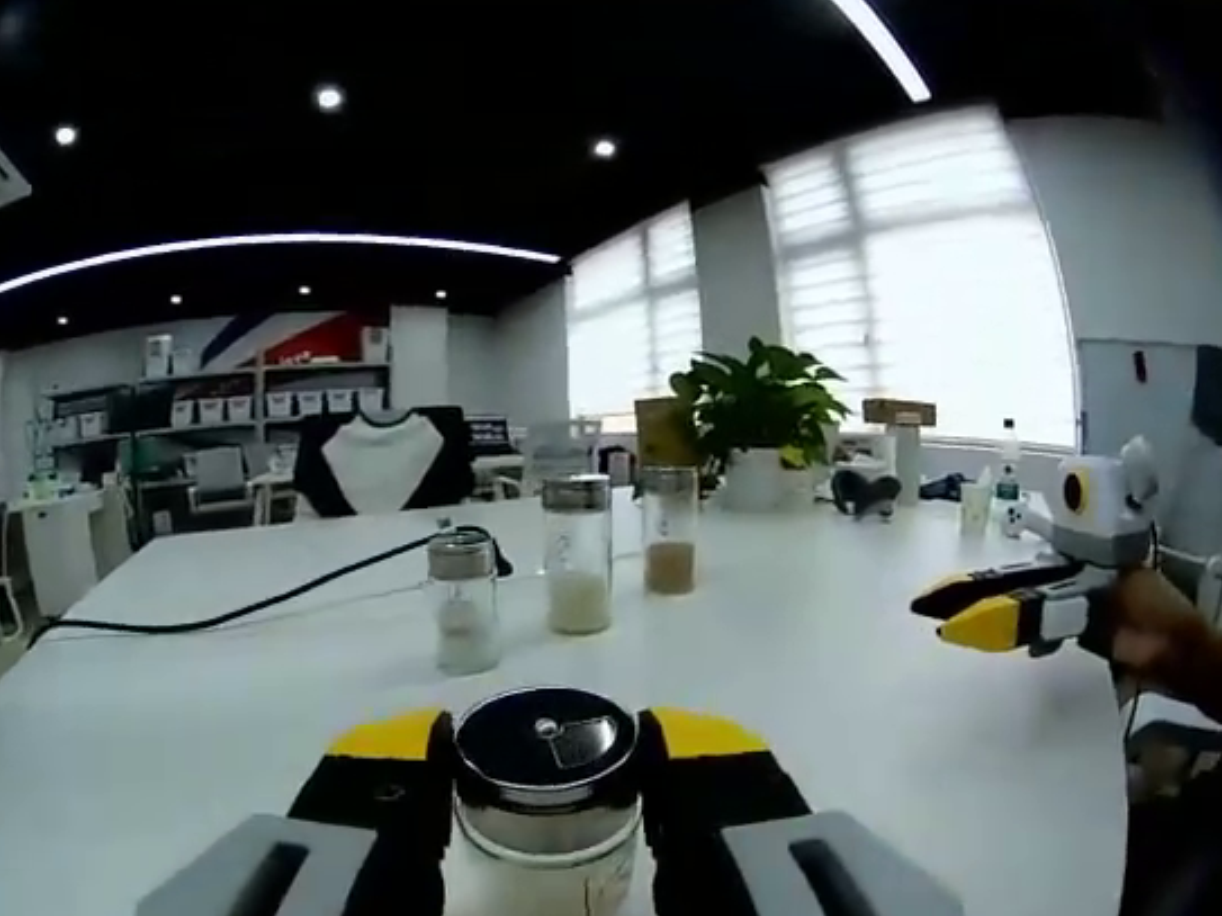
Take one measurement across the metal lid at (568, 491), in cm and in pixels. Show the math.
True span ≈ 5.0 cm
Endpoints: (543, 491), (608, 491)
Span in the image = 608 - 543 = 65 px
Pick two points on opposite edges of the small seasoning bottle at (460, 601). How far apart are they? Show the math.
True span ≈ 4.2 cm
Endpoints: (433, 604), (496, 599)
Span in the image = sqrt((496 - 433)^2 + (604 - 599)^2) = 63 px
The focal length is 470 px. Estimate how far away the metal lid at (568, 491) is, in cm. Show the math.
Depth = focal length * true span / span in the image = 470 * 5.0 / 65 = 36.2 cm
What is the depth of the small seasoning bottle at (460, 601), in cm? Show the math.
Depth = focal length * true span / span in the image = 470 * 4.2 / 63 = 31.3 cm
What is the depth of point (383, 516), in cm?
101.4
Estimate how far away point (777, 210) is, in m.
2.215
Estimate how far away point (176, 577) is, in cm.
48.7
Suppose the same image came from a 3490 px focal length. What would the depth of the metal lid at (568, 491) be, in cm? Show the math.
Depth = focal length * true span / span in the image = 3490 * 5.0 / 65 = 268.5 cm
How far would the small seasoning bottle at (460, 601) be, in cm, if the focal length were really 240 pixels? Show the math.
Depth = focal length * true span / span in the image = 240 * 4.2 / 63 = 16.0 cm
